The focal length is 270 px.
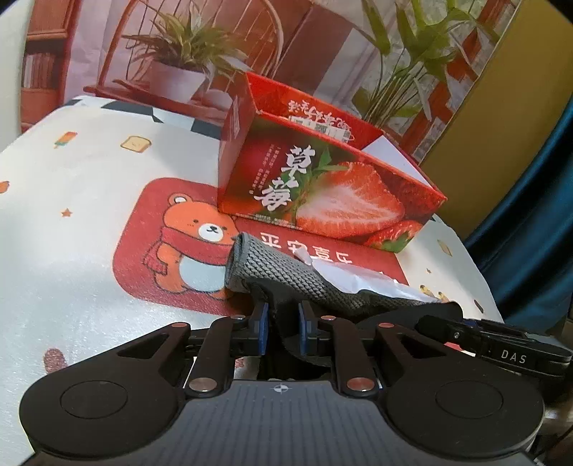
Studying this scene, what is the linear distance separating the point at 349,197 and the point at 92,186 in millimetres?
298

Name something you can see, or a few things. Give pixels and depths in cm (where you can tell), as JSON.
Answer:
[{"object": "crumpled white wrapper", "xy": [362, 280]}, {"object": "tablecloth", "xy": [72, 251], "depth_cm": 18.0}, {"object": "rolled grey knit cloth", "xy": [282, 269]}]

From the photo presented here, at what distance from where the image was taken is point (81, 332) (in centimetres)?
14.4

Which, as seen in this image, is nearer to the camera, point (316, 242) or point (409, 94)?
point (316, 242)

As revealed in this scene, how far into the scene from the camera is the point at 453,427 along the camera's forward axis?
37mm

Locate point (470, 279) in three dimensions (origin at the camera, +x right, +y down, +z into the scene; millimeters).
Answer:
(423, 85, 484)

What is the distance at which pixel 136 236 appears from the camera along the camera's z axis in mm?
224

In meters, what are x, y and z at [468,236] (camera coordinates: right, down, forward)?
(0.588, -0.016, 0.688)

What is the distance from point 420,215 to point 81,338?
1.363 ft

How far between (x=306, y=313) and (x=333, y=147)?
19.2 cm

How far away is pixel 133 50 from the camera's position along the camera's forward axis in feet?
1.359

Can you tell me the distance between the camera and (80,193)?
0.221 m

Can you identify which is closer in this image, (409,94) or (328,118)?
(328,118)

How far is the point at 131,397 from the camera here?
0.048 m

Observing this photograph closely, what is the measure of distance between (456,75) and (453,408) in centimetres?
78.3

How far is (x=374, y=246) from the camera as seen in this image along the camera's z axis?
381 mm

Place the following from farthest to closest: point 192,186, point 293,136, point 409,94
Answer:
point 409,94 > point 192,186 > point 293,136

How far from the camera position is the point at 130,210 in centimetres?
24.1
